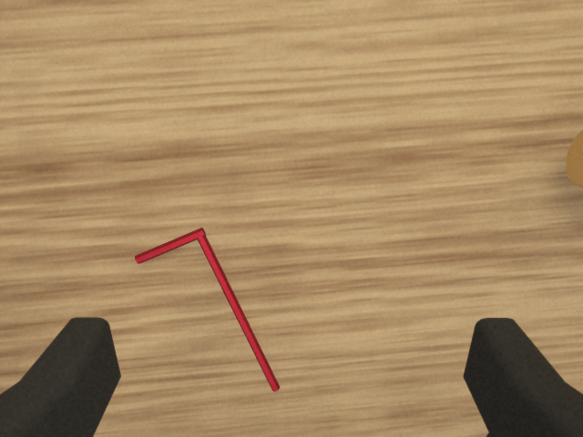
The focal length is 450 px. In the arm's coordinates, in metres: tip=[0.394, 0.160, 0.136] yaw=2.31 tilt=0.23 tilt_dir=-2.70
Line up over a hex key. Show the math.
Hex key: at (225, 288)
Where the gripper would land: (279, 248)
Offset right in the image: about -0.023 m
Offset up in the image: about -0.017 m
Image right, in the arm's axes = (cos(yaw), sin(yaw)) = (cos(2.31), sin(2.31)) = (-0.674, 0.739)
Image up, in the arm's axes = (-sin(yaw), cos(yaw)) = (-0.739, -0.674)
Move = offset right * image right + offset up * image up = -0.023 * (-0.674, 0.739) + (-0.017) * (-0.739, -0.674) = (0.028, -0.006) m
New position = tip + move = (0.394, 0.160) + (0.028, -0.006) = (0.422, 0.154) m
Distance to move = sqrt(0.028^2 + (-0.006)^2) = 0.029 m
Already lined up (within 0.02 m)? 0.029 >= 0.02, so no
